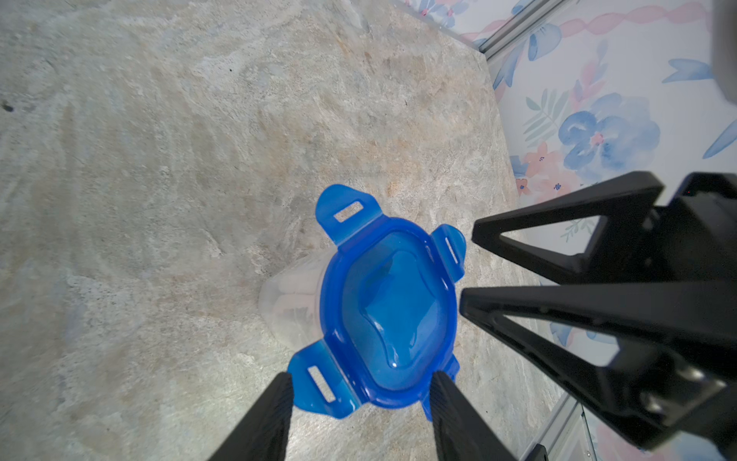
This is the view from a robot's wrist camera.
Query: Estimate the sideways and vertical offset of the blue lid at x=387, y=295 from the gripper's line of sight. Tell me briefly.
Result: The move is 1.1 centimeters right and 0.8 centimeters up.
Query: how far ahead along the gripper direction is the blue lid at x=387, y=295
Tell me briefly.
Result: Looks like 3.6 centimeters.
